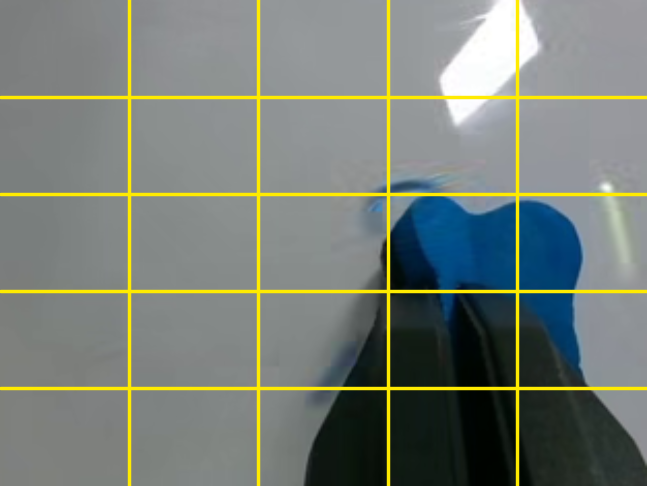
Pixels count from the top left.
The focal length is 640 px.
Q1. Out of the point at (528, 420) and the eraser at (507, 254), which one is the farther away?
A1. the eraser at (507, 254)

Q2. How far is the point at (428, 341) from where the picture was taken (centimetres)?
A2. 7 centimetres

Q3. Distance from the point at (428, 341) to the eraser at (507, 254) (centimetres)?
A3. 4 centimetres

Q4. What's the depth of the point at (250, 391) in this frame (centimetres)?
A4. 11 centimetres

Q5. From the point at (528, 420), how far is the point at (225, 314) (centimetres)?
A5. 6 centimetres

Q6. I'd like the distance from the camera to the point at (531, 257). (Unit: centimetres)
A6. 11 centimetres

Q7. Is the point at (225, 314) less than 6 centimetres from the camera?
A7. no

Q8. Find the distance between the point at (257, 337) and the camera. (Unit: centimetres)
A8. 11 centimetres

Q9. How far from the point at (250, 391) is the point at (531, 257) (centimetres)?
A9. 5 centimetres

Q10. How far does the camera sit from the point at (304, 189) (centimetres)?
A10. 12 centimetres

